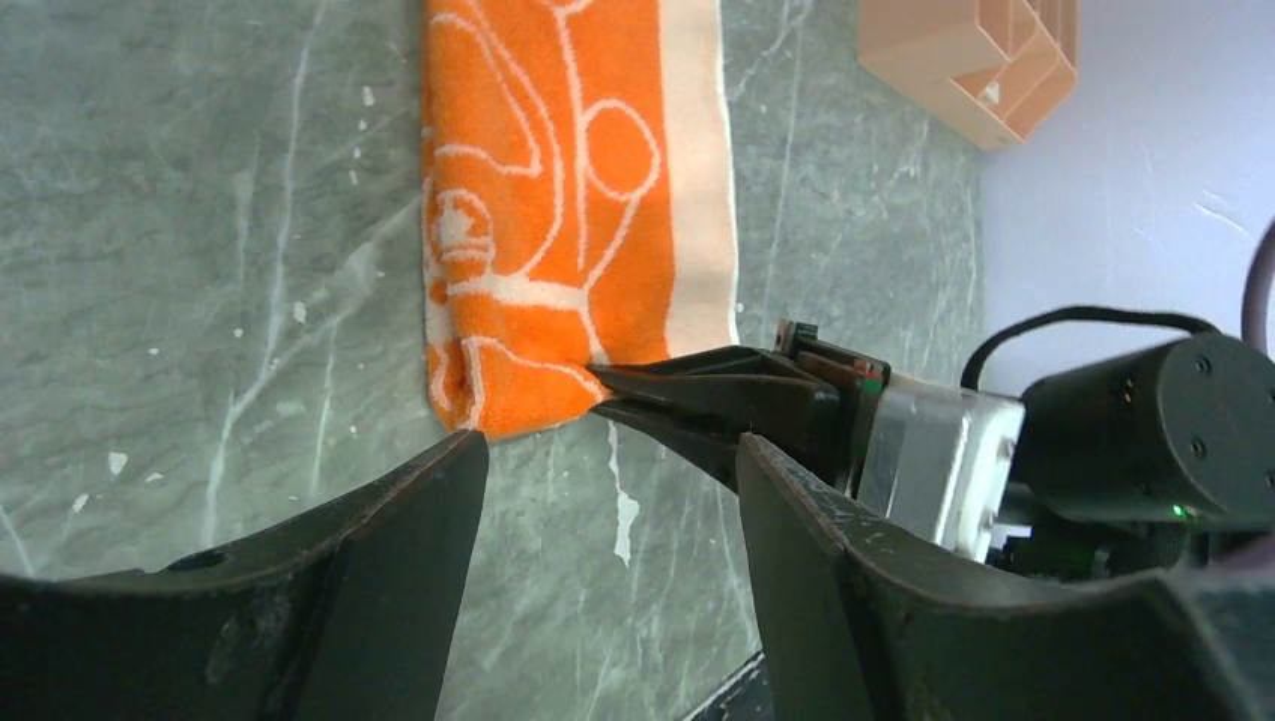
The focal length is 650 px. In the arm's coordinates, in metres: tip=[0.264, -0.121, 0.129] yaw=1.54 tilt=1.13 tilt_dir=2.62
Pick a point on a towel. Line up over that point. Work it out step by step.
Towel: at (578, 221)
Where the gripper would land: (377, 416)
Error right in the picture ≈ 0.075 m
Error up in the picture ≈ 0.083 m
Picture right, in the arm's axes = (cos(yaw), sin(yaw)) = (cos(1.54), sin(1.54)) = (0.031, 1.000)
Picture up, in the arm's axes = (-sin(yaw), cos(yaw)) = (-1.000, 0.031)
Move = error right × picture right + error up × picture up = 0.075 × (0.031, 1.000) + 0.083 × (-1.000, 0.031) = (-0.081, 0.078) m
Target = tip + move = (0.264, -0.121) + (-0.081, 0.078) = (0.183, -0.043) m
Distance to move = √((-0.081)² + 0.078²) = 0.112 m
Lined up before the move (within 0.02 m)? 0.112 ≥ 0.02, so no
